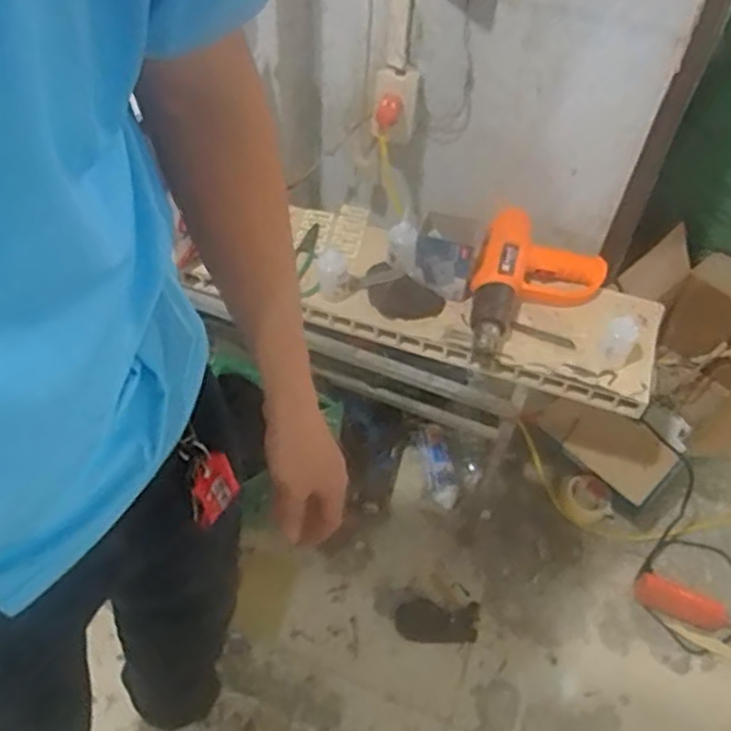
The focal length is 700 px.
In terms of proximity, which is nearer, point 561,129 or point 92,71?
point 92,71

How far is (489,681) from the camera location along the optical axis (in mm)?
1261

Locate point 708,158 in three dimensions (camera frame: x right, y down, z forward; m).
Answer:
(0.678, -0.410, 1.381)

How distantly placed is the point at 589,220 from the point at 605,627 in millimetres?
749

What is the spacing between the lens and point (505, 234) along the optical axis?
1.138 meters

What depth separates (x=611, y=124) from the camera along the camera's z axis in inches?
41.40

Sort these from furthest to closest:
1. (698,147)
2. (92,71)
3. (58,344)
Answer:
(698,147), (58,344), (92,71)

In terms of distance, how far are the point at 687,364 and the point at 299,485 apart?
132.8 centimetres

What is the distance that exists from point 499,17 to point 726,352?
36.07 inches

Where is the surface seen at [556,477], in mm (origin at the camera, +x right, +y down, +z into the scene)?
(400, 235, 1477)

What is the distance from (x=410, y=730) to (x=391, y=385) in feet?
1.960

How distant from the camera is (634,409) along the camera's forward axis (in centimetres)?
102.2

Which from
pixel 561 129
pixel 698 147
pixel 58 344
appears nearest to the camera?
pixel 58 344

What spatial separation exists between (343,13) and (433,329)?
0.498 m

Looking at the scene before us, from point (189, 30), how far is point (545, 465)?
1.299 metres

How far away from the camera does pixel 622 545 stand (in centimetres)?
140.4

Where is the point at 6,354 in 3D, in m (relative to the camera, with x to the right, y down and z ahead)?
(-0.158, -0.005, 0.311)

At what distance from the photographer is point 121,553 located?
650 mm

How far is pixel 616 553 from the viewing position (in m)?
1.396

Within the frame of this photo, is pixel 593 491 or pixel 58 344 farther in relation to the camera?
pixel 593 491

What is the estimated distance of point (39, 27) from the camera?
244mm

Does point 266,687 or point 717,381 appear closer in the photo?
point 266,687

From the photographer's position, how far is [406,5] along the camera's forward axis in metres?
1.004
